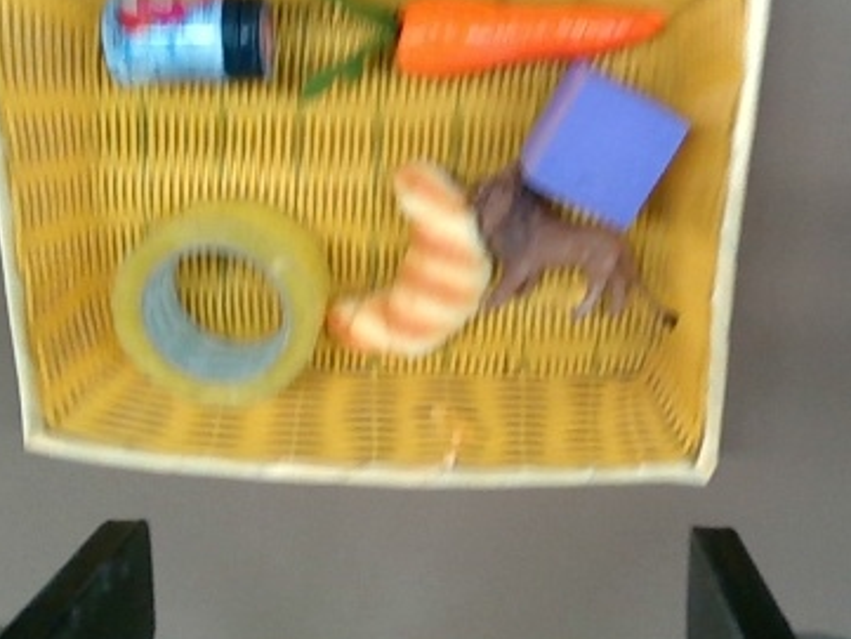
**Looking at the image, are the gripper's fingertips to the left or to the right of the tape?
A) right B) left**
A

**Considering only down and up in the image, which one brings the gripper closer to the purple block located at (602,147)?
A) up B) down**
A

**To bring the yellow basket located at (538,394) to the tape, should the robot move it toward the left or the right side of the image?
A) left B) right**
A

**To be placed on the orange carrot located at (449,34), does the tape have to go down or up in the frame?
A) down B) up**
B

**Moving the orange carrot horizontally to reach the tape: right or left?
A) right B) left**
B

